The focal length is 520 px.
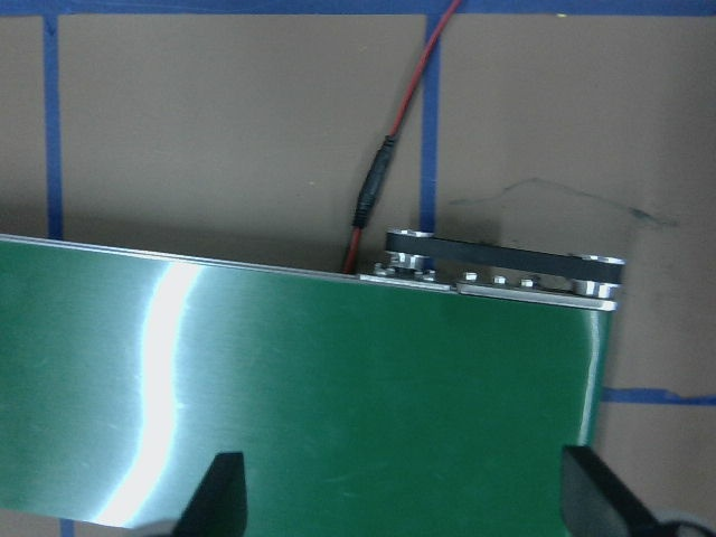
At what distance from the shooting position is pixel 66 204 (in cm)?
33.7

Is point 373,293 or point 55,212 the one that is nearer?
point 373,293

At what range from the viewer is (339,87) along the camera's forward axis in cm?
32.3

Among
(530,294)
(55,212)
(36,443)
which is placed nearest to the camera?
(530,294)

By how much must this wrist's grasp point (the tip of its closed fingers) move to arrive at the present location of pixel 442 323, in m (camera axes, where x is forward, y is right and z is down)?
(0.105, 0.029, -0.030)

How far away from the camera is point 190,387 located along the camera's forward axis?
275 mm

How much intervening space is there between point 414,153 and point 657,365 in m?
0.21

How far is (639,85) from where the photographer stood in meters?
0.32

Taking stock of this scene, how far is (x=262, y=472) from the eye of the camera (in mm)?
277

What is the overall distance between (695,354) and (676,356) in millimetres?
12

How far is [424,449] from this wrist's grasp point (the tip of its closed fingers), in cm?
12.0

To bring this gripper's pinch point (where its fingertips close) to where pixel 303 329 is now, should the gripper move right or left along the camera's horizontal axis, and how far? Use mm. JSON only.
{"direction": "left", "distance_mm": 43}

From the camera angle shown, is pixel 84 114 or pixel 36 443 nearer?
pixel 36 443

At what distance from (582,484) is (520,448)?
0.15 m

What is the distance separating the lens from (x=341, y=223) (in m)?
0.33

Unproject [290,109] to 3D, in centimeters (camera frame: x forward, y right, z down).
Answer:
(32.5, -4.7, -9.8)

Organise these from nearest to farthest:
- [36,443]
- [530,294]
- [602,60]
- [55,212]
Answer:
[530,294], [36,443], [602,60], [55,212]

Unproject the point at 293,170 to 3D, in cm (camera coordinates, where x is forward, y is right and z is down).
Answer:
(32.8, -4.5, -6.0)

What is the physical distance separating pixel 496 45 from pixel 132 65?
228 mm

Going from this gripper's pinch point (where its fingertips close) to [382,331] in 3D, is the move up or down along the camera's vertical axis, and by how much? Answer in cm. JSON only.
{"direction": "up", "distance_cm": 2.6}

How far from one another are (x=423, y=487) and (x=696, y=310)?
0.676 feet

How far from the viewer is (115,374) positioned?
0.28m

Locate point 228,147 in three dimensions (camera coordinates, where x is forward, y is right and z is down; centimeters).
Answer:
(32.9, -8.7, -7.5)

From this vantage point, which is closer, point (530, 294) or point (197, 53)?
point (530, 294)

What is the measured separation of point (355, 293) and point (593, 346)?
0.12 metres

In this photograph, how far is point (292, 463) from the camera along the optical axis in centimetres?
27.6

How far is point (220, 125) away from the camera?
1.077ft
